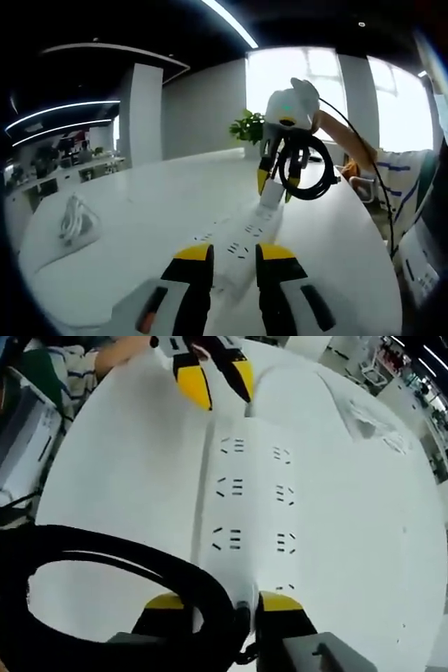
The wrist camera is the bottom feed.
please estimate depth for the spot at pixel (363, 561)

7.8in

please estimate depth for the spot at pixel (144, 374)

9.4in

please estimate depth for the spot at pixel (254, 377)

11.0in

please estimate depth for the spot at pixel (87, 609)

4.9in

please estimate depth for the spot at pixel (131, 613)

5.4in

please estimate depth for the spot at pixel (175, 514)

6.9in

